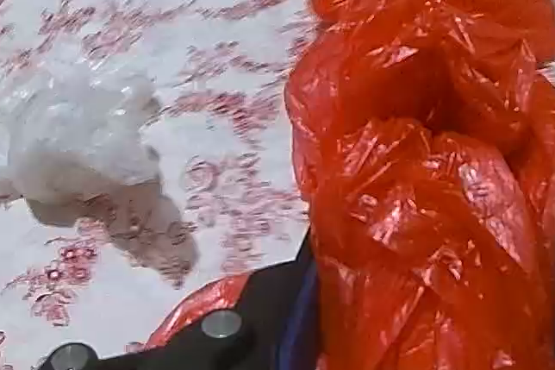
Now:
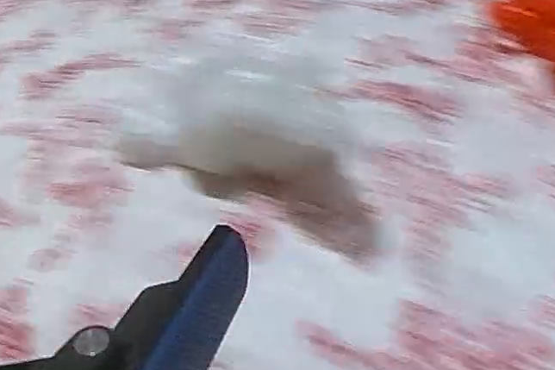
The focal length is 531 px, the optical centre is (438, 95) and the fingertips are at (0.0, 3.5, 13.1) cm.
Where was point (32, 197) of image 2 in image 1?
out of view
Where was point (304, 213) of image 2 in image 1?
[128, 235]
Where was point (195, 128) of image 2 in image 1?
[20, 162]
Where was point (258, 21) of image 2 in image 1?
[99, 41]
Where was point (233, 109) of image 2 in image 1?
[44, 140]
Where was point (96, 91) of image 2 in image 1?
out of view
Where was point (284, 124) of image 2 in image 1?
[84, 152]
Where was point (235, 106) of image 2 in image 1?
[46, 138]
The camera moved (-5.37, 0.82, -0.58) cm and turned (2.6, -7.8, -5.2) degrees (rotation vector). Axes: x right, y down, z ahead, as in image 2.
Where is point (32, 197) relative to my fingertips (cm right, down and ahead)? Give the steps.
Same point in image 1: out of view, so can't triangulate
Depth: about 18.9 cm
Right of the camera: about -18.8 cm
Down from the camera: about 4.8 cm
Offset = (right, down, depth) - fingertips = (-18.8, 4.8, 18.9) - (0.0, 3.5, 13.1) = (-18.8, 1.3, 5.8) cm
Between the fingers? no
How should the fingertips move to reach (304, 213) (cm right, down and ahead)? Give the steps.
Same point in image 1: (128, 235)
Lens distortion: too large to triangulate
Depth: about 20.8 cm
Right of the camera: about -5.4 cm
Down from the camera: about 4.8 cm
Offset = (right, down, depth) - fingertips = (-5.4, 4.8, 20.8) - (0.0, 3.5, 13.1) = (-5.4, 1.3, 7.7) cm
Between the fingers? no
